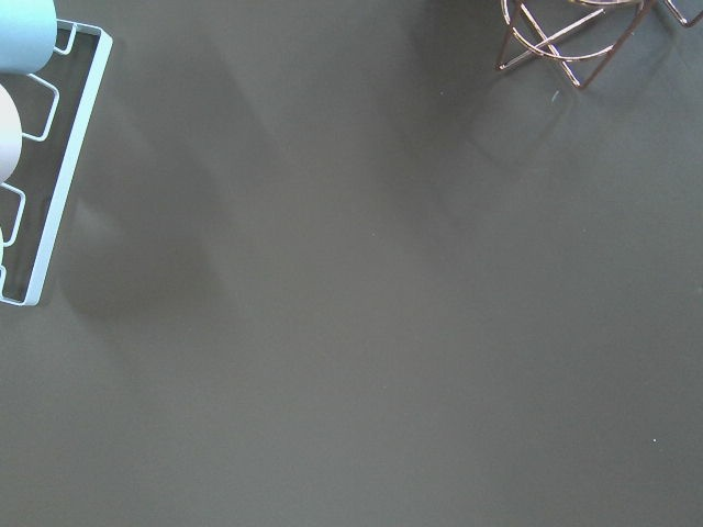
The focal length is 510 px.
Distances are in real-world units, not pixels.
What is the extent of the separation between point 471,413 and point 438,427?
25 millimetres

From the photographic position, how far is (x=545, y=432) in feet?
1.157

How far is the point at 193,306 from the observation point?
38.8 cm

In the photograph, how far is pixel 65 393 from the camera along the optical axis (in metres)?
0.393

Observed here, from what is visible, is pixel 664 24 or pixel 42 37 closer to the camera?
pixel 42 37

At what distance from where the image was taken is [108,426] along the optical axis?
1.269 feet

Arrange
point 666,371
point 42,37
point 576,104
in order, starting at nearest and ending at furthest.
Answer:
1. point 42,37
2. point 666,371
3. point 576,104

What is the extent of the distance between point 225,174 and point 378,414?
215 millimetres

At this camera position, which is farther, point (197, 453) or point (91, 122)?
point (91, 122)

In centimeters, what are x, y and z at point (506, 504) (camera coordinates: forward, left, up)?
(35.1, -10.7, -16.4)

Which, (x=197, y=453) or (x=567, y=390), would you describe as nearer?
(x=567, y=390)

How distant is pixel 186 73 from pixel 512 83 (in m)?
0.253

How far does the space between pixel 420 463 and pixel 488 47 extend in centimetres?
30.9

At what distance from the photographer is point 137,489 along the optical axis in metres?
0.380

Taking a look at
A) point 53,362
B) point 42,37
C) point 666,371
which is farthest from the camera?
point 53,362

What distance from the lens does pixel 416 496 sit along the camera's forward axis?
1.174 ft

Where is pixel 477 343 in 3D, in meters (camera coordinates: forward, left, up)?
(0.363, -0.089, -0.055)

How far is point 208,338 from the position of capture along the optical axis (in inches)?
15.15

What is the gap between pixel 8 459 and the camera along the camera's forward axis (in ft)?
1.289

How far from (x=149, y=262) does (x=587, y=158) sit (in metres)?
0.335

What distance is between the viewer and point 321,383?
0.372 m

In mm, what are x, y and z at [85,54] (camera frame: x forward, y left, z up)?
(416, 218, 173)

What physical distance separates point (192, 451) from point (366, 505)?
13.3 centimetres
